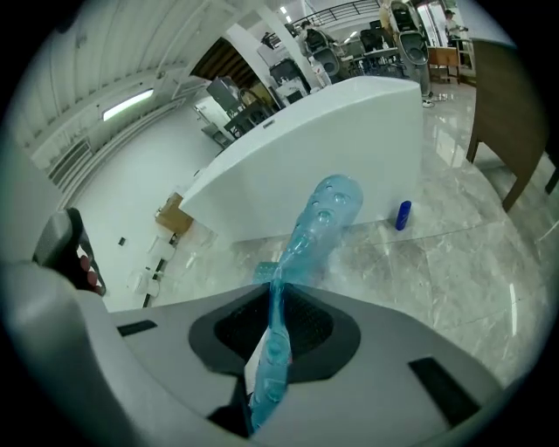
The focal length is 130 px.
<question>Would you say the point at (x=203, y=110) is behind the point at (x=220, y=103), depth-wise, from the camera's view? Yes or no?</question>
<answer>Yes</answer>
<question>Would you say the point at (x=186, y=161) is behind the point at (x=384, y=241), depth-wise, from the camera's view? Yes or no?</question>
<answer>Yes</answer>
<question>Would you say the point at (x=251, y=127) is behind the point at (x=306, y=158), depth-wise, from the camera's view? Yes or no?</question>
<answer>Yes</answer>
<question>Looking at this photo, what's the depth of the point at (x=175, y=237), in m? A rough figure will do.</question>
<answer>2.8 meters</answer>
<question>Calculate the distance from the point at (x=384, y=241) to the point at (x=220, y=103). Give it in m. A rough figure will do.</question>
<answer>4.2 meters</answer>
